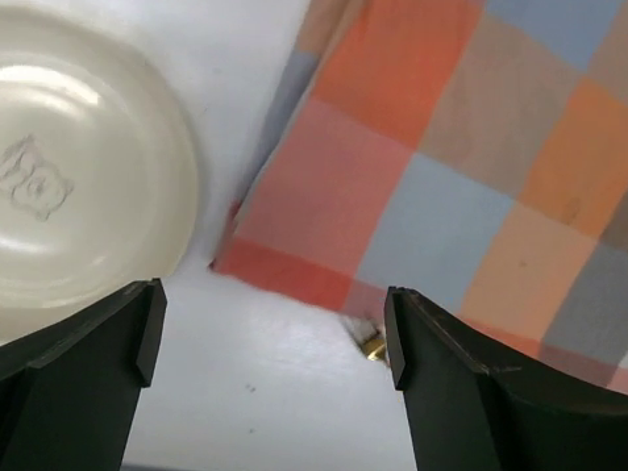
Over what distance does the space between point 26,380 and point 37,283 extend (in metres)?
0.282

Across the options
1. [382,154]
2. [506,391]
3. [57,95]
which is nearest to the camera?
[506,391]

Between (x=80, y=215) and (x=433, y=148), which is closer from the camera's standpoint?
(x=80, y=215)

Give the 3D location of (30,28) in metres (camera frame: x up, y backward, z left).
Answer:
(0.117, -0.283, 0.160)

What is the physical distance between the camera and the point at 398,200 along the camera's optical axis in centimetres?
38.4

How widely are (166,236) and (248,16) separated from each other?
15.0cm

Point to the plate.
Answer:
[16, 169]

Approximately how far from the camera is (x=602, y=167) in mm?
430

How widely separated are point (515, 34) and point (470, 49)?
0.118 feet

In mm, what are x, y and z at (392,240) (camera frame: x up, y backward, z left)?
(-4, -393, -59)

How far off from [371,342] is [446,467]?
32.4cm

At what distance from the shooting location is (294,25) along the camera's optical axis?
0.327m

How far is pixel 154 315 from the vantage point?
0.499 feet

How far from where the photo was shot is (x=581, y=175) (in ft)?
1.399

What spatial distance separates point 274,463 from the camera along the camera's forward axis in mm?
431

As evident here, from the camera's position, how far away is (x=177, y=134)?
32.6 centimetres

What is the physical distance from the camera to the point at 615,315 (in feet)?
1.611

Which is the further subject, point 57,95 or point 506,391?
point 57,95
